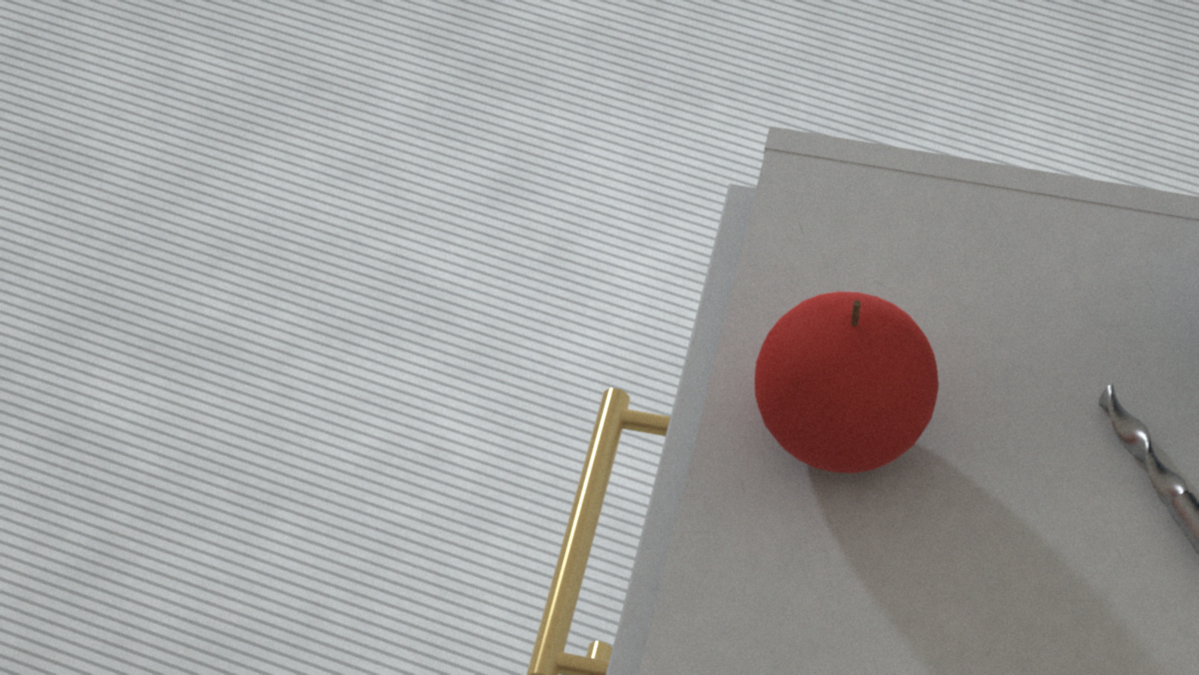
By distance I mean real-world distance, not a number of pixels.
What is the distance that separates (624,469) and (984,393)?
83.6 centimetres

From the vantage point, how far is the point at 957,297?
3.780 feet

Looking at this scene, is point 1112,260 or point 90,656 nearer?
point 1112,260

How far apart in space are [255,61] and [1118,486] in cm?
119.3

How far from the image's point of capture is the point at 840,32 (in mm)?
2228

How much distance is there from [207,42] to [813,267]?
110.9 cm

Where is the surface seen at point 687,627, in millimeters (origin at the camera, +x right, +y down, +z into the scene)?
(29, 95, 1044)

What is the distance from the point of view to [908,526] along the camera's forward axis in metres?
1.08

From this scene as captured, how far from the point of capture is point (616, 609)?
1871mm

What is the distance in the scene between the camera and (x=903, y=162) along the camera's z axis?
1.20m

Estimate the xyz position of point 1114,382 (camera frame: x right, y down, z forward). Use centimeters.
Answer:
(18.3, 1.6, 112.6)

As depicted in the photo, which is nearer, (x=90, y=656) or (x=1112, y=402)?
(x=1112, y=402)

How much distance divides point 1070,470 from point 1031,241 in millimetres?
111

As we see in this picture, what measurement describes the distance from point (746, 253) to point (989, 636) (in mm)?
190

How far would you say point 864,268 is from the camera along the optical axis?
116.0 centimetres

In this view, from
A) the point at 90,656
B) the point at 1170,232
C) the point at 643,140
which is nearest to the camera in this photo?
the point at 1170,232

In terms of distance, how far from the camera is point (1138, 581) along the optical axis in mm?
1065

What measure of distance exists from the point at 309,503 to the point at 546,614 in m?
0.79

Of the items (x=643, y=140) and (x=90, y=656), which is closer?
(x=90, y=656)

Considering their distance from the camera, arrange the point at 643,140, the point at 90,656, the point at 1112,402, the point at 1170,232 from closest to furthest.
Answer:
the point at 1112,402 < the point at 1170,232 < the point at 90,656 < the point at 643,140

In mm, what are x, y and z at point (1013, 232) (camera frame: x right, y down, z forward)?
(153, -39, 1176)

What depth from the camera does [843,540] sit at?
1.07 meters

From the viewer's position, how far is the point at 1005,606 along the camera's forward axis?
3.462 ft
